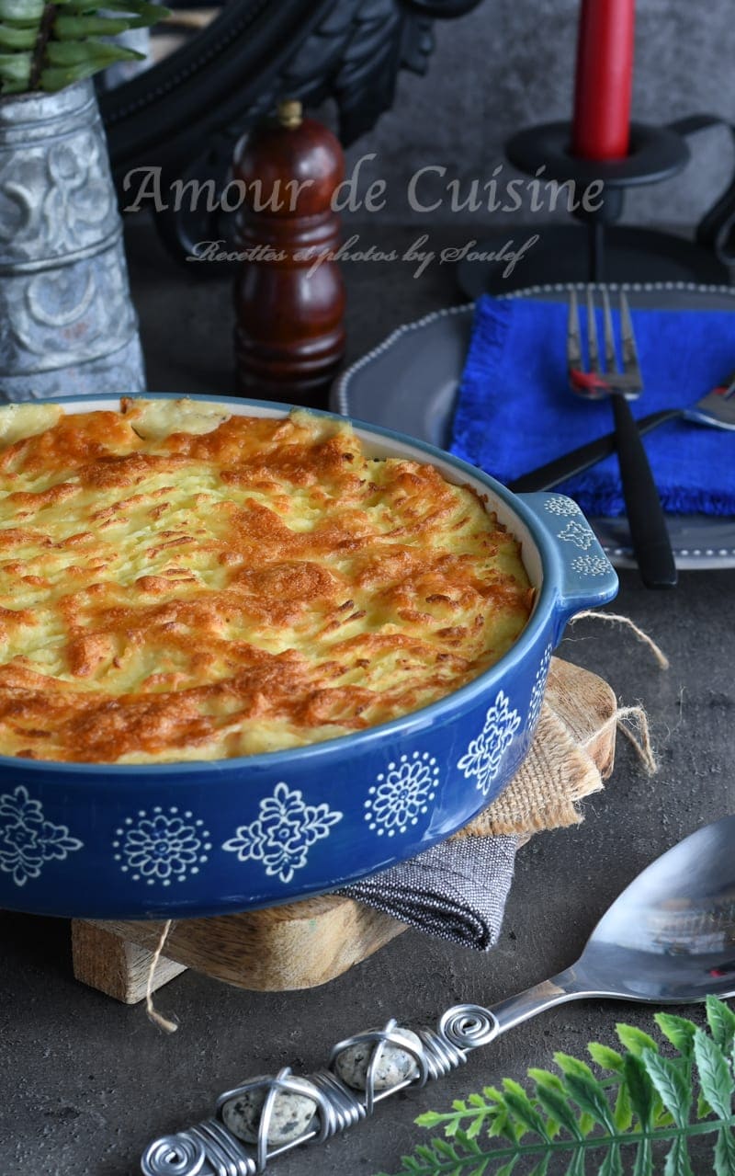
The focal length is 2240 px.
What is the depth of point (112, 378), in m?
1.175
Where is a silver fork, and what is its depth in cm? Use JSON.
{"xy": [626, 430], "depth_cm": 110.5}
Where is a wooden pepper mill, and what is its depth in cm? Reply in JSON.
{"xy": [288, 259], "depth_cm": 118.7}
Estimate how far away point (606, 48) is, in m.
1.291
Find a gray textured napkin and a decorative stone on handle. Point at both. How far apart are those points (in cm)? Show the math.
Gray textured napkin: at (447, 890), depth ≈ 85.4 cm
Decorative stone on handle: at (276, 1115), depth ≈ 79.4 cm
Difference across the image ≈ 9.5 cm
Depth difference = 85.4 - 79.4 = 6.0 cm
Distance = √(difference across the image² + depth difference²) = √(9.5² + 6.0²) = 11.2 cm
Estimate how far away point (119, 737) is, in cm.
79.0
